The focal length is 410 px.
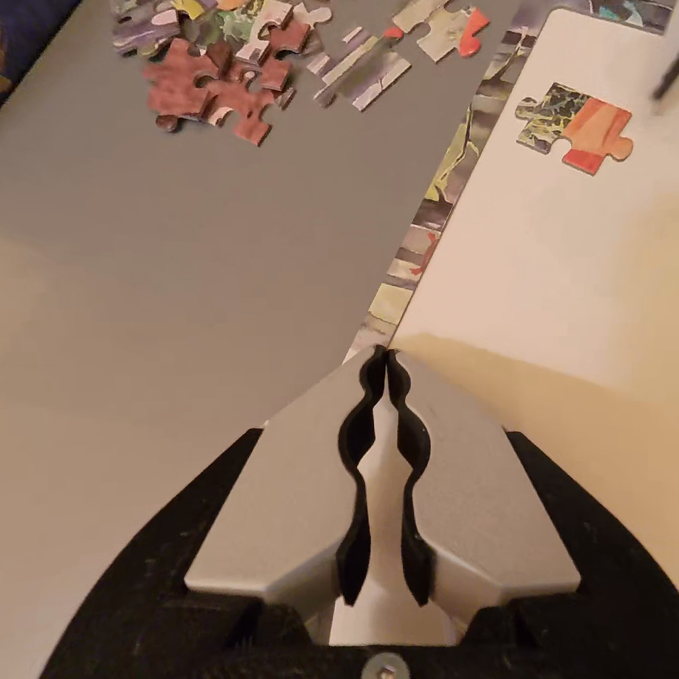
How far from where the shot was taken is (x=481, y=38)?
19.5 centimetres

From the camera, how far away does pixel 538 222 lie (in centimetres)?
16.1

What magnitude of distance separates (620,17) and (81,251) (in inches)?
9.80

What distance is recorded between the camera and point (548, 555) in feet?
0.199

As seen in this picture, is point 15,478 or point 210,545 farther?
point 15,478

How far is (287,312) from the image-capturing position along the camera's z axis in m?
0.168

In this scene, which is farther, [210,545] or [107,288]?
[107,288]

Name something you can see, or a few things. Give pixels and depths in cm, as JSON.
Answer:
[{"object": "blank white board", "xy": [647, 331], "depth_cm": 14.0}, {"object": "grey bench", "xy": [167, 235], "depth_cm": 18.8}]

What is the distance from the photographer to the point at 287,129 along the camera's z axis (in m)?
0.196

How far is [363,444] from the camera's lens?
102 millimetres

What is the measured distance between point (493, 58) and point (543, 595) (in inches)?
8.28

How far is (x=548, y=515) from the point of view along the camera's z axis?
68 mm

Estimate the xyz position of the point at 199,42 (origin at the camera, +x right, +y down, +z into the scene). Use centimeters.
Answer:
(-5.8, -12.6, 21.2)

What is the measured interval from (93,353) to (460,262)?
5.79 inches

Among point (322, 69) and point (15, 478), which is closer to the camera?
point (15, 478)

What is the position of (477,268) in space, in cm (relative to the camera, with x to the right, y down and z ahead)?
(5.5, -2.6, 16.0)

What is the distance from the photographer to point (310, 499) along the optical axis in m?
0.077

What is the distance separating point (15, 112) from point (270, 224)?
133 mm
